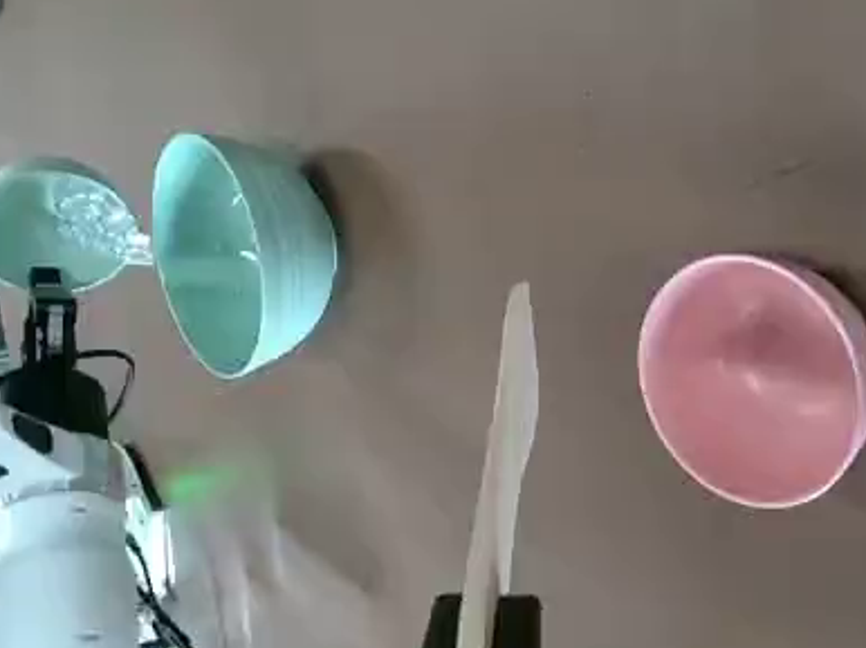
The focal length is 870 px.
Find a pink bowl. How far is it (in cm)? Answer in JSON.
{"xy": [754, 355], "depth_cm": 44.5}
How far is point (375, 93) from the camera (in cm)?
65.1
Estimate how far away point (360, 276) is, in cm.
71.8
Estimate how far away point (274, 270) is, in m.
0.64
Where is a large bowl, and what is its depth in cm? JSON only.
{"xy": [236, 272], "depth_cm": 78.0}
